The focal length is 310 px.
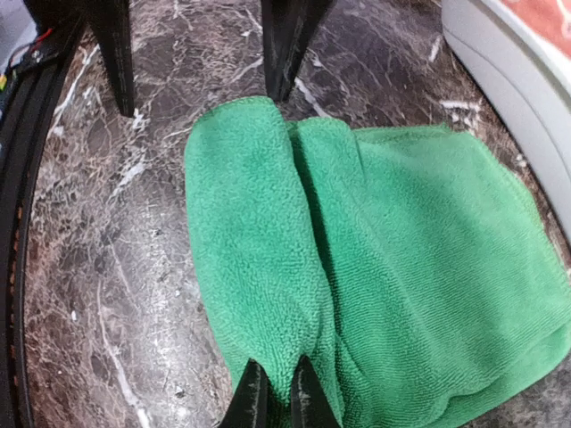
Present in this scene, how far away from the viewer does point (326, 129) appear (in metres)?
0.140

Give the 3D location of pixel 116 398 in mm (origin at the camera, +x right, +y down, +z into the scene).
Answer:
(-79, 90, 118)

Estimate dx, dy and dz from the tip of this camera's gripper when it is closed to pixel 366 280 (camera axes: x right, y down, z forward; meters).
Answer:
(0.036, -0.025, 0.026)

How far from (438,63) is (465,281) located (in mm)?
188

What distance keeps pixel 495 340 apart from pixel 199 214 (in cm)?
14.2

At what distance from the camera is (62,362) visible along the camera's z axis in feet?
0.404

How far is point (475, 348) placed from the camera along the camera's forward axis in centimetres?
10.9

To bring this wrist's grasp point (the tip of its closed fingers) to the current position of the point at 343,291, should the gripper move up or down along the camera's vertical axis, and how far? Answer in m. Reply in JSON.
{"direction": "up", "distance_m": 0.021}

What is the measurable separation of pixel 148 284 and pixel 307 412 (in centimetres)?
10.8

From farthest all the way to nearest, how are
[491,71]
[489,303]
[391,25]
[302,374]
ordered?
[391,25] → [491,71] → [489,303] → [302,374]

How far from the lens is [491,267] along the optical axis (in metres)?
0.125

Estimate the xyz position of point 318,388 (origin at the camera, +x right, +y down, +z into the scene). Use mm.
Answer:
(11, 46, 72)

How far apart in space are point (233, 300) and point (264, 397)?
0.031m

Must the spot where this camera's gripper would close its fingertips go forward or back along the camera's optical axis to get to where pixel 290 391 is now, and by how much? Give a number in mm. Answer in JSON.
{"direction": "back", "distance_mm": 17}

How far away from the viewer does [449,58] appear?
0.217 metres

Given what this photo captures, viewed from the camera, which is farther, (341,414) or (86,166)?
(86,166)

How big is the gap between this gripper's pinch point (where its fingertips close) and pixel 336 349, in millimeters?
27

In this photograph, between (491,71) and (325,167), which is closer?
(325,167)

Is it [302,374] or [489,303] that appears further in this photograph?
[489,303]

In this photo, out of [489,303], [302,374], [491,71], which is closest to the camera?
[302,374]

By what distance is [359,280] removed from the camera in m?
0.120

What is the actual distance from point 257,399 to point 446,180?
13.9 cm

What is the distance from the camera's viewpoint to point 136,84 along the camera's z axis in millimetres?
205

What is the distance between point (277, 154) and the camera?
108mm

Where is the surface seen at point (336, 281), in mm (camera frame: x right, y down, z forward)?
(24, 27, 120)

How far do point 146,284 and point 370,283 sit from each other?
0.351ft

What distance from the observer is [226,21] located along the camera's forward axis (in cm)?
23.8
